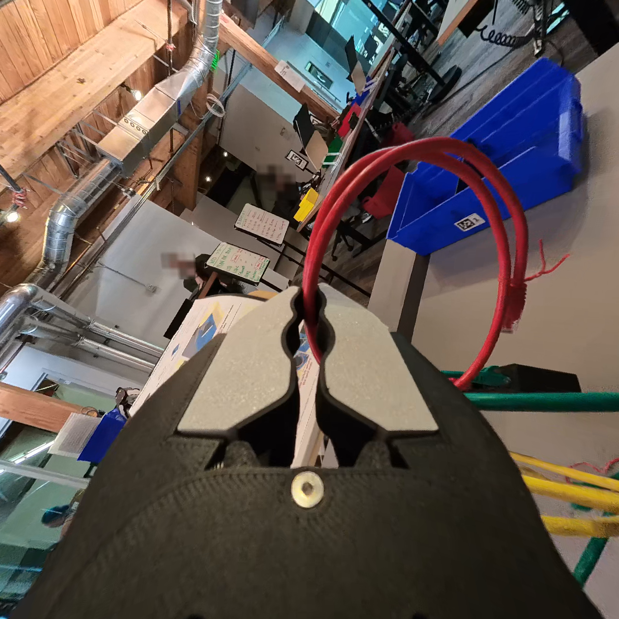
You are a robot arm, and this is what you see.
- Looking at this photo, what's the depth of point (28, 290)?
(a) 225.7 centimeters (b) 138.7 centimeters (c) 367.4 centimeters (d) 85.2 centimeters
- a
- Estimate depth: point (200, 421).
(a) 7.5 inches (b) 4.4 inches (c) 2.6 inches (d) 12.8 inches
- c
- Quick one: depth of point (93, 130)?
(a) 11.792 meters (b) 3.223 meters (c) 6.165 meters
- b
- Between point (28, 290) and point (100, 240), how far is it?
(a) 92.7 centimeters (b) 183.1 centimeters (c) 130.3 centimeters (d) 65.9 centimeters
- b
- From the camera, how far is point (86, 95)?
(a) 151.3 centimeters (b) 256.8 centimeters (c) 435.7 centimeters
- b
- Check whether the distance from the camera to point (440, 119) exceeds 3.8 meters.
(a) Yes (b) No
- b
